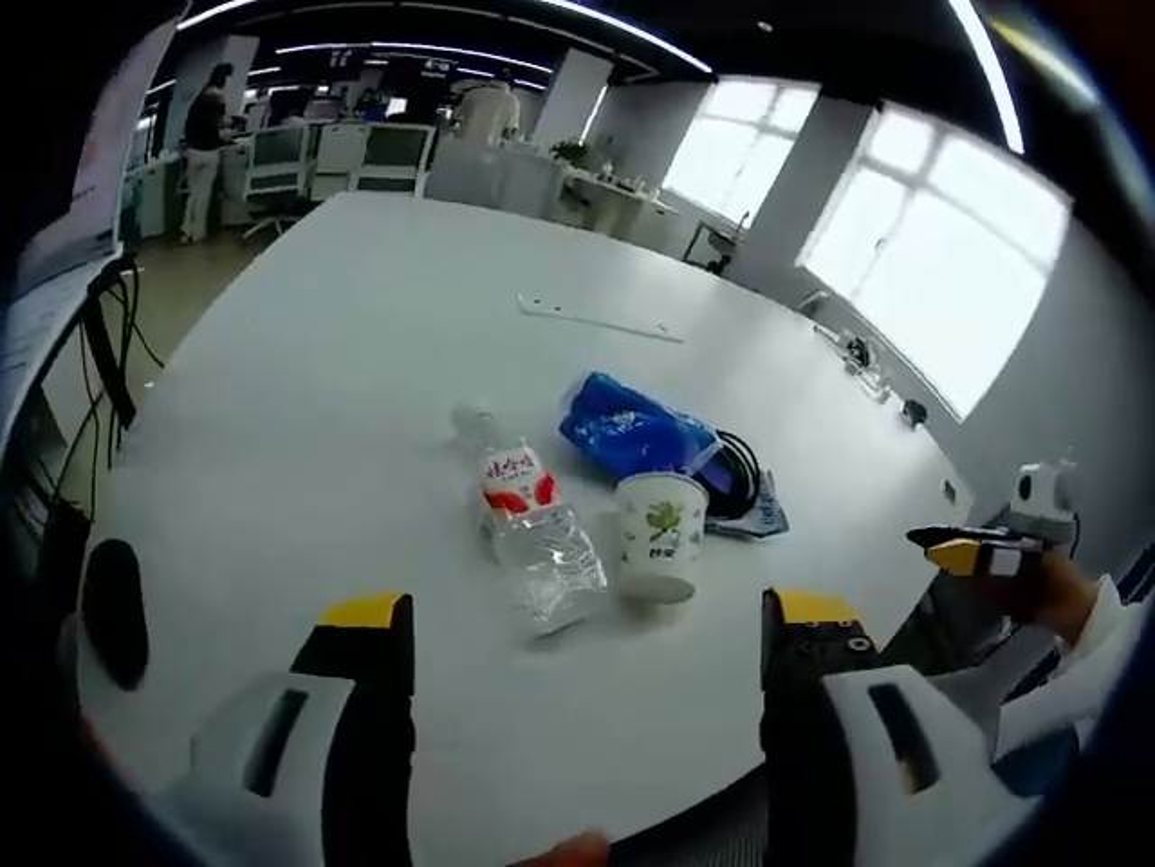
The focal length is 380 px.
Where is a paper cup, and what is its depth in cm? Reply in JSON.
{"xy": [659, 504], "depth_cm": 25.9}
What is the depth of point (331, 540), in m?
0.202
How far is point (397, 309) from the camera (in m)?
0.410
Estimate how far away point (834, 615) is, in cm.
7.6
